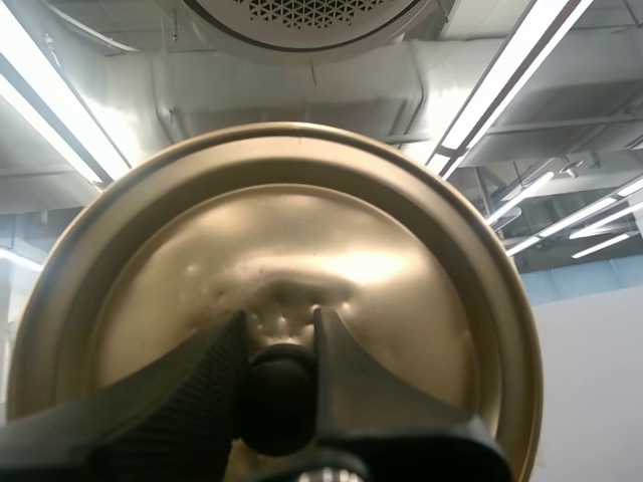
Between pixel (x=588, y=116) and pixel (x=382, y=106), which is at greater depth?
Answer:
Pixel (x=588, y=116)
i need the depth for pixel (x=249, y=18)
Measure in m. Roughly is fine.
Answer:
1.2 m
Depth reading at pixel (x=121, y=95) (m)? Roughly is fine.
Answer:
1.8 m
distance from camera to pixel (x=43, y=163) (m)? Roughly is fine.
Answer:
2.0 m
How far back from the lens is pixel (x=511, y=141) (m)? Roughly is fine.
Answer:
2.7 m
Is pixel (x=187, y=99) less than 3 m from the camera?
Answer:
Yes
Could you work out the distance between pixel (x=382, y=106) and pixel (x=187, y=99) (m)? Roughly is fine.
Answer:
1.0 m
